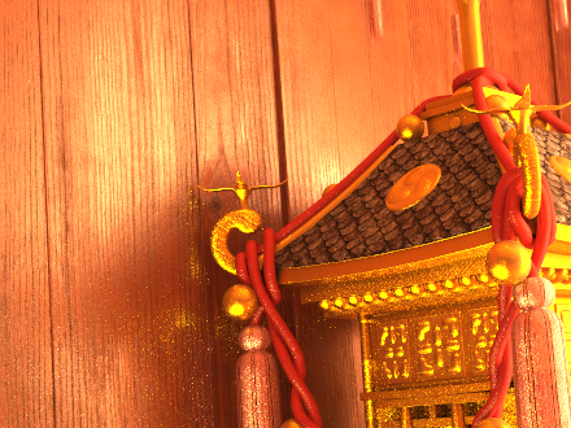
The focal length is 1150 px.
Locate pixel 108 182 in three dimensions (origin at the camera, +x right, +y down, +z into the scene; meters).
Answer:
(-0.24, -0.04, 1.63)

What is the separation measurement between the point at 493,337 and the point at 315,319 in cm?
41

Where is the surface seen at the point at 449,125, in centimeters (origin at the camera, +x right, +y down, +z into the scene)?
(24, -13, 168)

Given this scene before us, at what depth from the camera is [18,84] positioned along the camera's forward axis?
5.11ft

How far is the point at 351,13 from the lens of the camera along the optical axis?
2.03m

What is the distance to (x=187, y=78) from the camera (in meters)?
1.75

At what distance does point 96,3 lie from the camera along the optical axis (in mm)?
1667

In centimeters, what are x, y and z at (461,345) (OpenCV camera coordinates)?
(24, 18, 153)

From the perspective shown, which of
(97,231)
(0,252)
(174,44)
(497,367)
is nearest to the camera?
(497,367)

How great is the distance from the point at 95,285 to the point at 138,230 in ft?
0.36

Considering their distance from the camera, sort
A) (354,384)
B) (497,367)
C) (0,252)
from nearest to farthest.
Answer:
(497,367)
(0,252)
(354,384)

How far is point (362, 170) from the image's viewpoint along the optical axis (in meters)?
1.71

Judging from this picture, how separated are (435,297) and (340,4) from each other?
2.28 ft

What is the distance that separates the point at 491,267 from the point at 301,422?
427 millimetres

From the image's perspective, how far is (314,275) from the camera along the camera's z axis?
160 centimetres

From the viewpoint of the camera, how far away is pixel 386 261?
1.51 m

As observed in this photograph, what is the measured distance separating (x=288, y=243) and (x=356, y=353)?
302mm

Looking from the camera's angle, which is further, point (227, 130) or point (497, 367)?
point (227, 130)

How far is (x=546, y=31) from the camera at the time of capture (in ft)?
8.06

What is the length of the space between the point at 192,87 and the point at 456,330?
553mm

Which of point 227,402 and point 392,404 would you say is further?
point 227,402

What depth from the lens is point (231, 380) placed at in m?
1.71

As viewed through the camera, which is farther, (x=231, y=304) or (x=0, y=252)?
(x=231, y=304)
